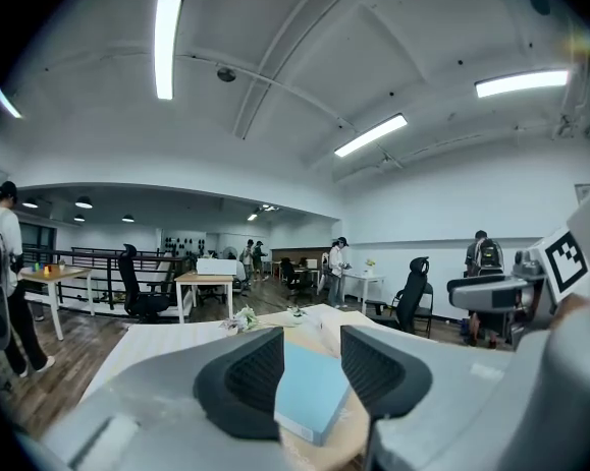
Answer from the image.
- depth of pixel x=227, y=121 relative to the blue slab at x=311, y=392, how much more
Give it in m. Roughly is fine.
- Approx. 2.2 metres.
- How far away from the viewer does pixel x=328, y=150 sit in m? Roughly is fine.
- Approx. 2.9 metres.
- Give me the range from the camera to pixel x=450, y=267. Give it in m. Roughly is fine.
- Approx. 1.8 metres.
- Is pixel x=291, y=278 or pixel x=271, y=312 the nearer one?
- Pixel x=271, y=312.
- Compute the depth of pixel x=289, y=246 in camera coordinates. Give it in m. Roughly is fine.
- Approx. 6.1 metres.
